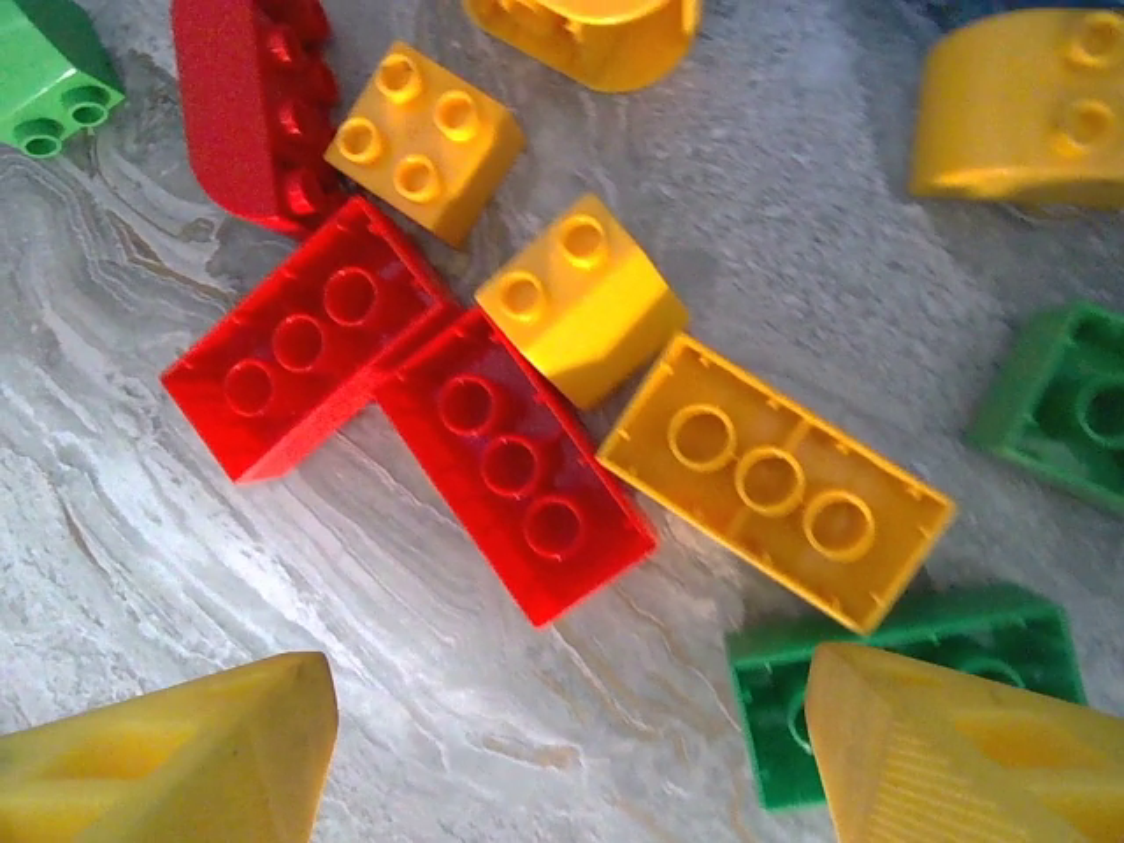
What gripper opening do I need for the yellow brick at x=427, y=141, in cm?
3.6
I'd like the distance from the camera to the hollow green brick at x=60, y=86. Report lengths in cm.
17.0
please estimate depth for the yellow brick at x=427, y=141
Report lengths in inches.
5.9
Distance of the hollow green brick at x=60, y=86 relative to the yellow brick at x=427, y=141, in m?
0.101
